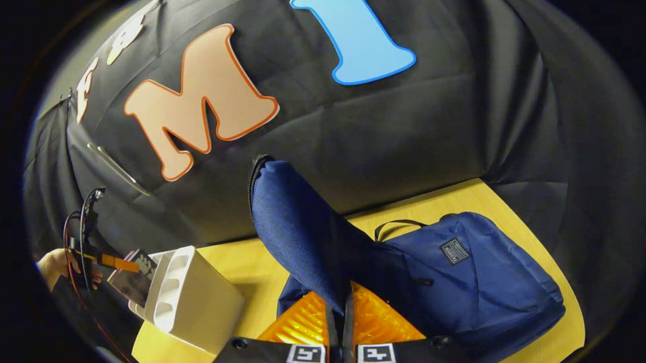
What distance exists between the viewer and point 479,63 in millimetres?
314

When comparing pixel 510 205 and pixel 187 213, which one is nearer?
pixel 510 205

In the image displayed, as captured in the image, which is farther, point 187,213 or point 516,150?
point 187,213

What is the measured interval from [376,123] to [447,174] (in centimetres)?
24.8

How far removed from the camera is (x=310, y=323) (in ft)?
0.277

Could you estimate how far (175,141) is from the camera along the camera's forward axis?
475 mm

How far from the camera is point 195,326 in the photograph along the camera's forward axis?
0.871 feet

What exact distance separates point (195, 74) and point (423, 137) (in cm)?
57.2

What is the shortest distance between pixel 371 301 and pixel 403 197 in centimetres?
47.4

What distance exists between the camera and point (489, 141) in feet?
1.365

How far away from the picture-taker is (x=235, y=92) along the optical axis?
0.417 metres

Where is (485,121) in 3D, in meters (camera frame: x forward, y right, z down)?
(0.391, 0.385, -0.176)

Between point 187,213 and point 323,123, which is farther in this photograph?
point 187,213

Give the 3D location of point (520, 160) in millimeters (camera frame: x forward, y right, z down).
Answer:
(403, 539, -82)

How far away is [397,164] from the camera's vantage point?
0.481m

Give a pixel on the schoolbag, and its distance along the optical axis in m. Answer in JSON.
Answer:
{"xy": [470, 284], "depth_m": 0.211}

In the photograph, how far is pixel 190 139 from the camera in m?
0.475

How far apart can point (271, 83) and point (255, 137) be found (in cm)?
14.6
